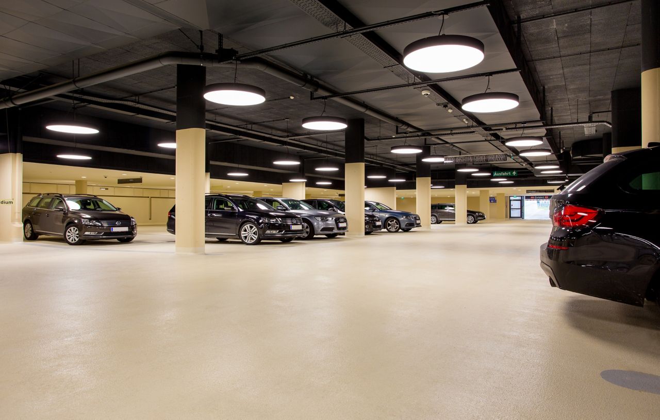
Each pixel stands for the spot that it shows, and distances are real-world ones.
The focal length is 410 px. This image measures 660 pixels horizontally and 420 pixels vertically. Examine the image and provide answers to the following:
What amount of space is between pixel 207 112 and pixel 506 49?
1051 cm

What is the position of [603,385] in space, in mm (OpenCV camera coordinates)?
(1456, 933, 2193)

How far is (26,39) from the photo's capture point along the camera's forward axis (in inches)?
305

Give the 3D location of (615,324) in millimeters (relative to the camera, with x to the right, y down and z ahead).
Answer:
(2344, 939, 3379)

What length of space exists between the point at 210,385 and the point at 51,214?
41.4 ft

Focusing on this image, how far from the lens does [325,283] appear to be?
522 centimetres

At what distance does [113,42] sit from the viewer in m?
7.93

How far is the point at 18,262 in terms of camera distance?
7566 millimetres

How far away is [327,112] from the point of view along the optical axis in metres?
14.9

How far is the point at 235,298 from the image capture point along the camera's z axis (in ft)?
14.2

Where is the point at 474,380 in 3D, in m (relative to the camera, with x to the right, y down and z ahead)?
(0.79, 0.93, 2.26)

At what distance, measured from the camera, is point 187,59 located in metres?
8.21

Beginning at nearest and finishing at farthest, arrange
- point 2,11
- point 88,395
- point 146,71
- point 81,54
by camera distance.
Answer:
point 88,395 < point 2,11 < point 81,54 < point 146,71

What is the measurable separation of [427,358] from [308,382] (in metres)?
0.82

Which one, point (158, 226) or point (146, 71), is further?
point (158, 226)

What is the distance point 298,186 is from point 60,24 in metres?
20.4

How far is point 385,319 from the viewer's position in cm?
350

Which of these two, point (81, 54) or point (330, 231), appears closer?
point (81, 54)

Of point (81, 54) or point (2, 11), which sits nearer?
point (2, 11)

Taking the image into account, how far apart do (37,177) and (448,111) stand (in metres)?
21.5

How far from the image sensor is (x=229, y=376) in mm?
2295

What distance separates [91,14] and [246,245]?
6.30m

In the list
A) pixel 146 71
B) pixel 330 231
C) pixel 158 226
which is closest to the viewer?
pixel 146 71
